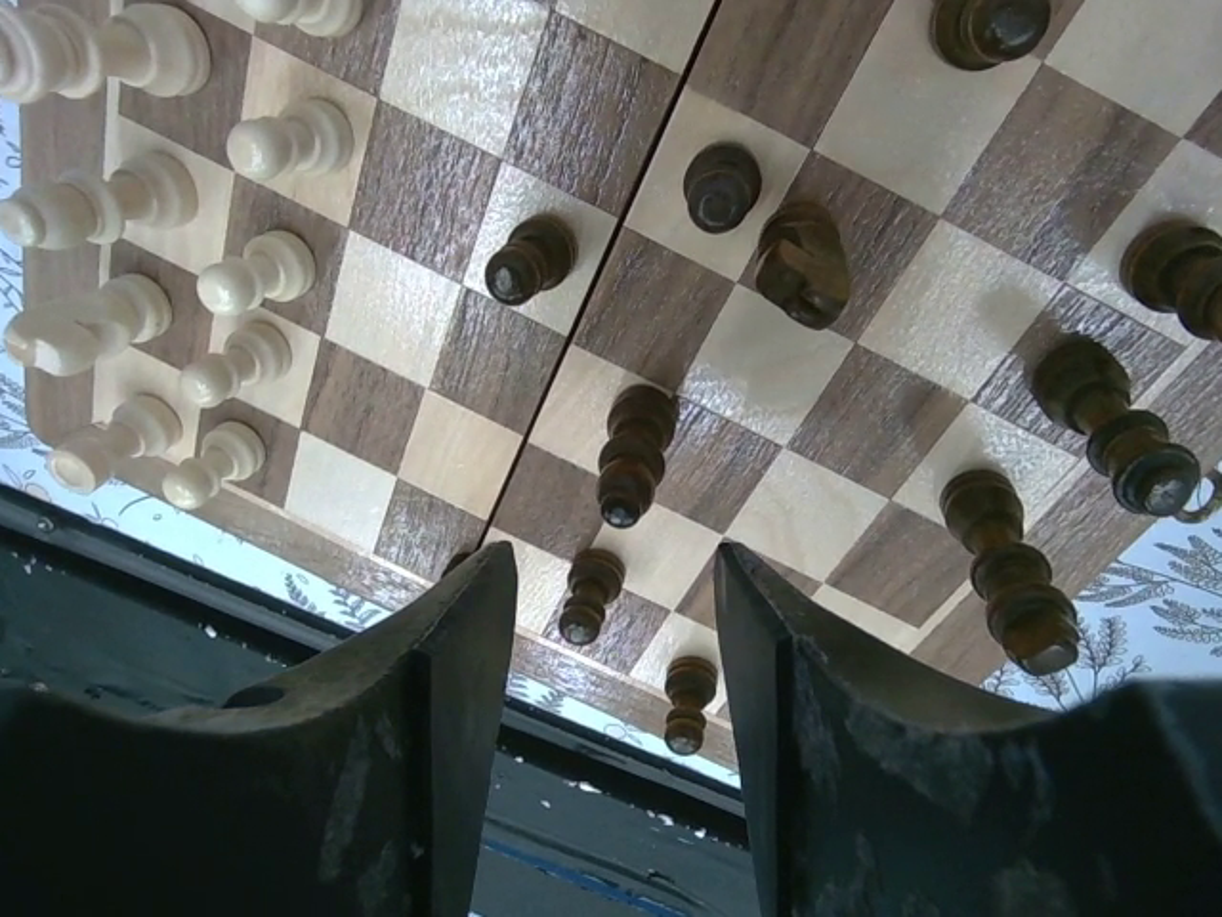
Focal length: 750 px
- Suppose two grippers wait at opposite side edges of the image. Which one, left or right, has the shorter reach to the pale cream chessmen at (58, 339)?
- Left.
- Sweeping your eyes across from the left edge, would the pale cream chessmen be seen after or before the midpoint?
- Before.
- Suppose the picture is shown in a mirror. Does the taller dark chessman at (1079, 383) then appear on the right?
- No.
